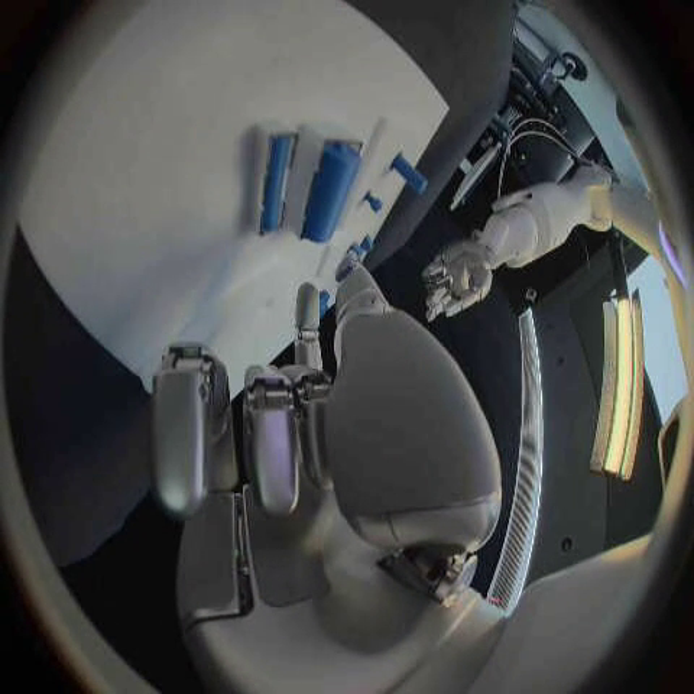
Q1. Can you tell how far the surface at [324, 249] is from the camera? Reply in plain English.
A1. The surface at [324, 249] sits 9.2 in from the camera.

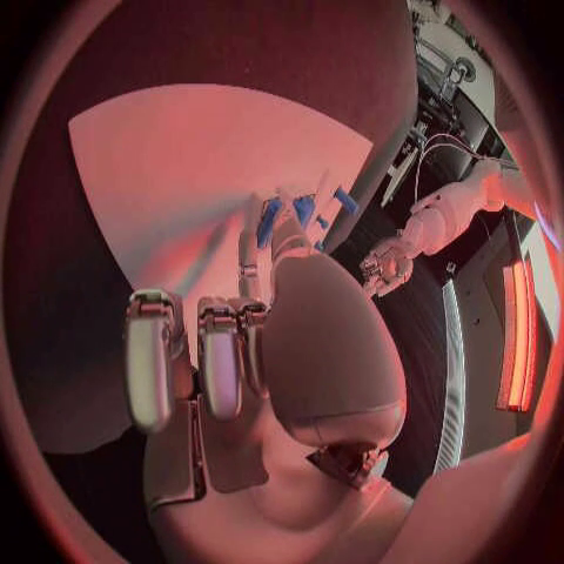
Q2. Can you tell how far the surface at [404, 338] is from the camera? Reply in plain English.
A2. The surface at [404, 338] sits 41.2 in from the camera.

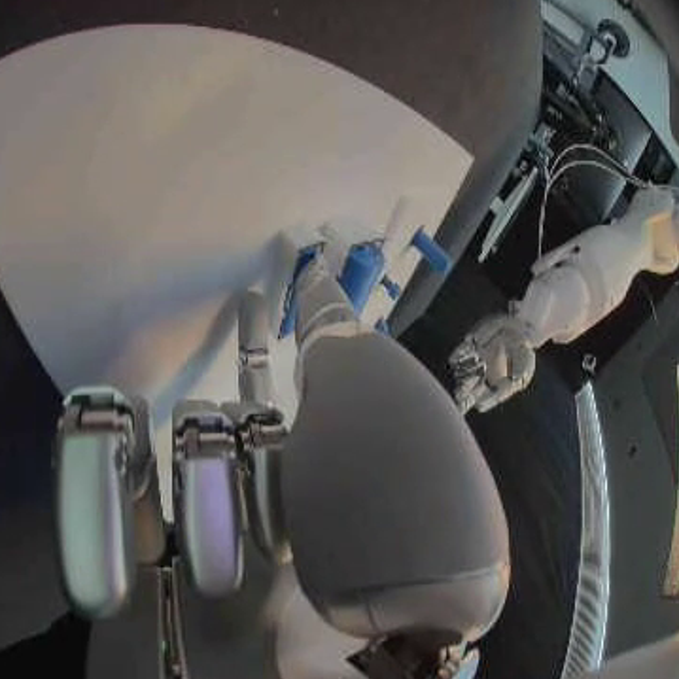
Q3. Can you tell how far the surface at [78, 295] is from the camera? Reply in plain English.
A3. The surface at [78, 295] sits 2.2 in from the camera.

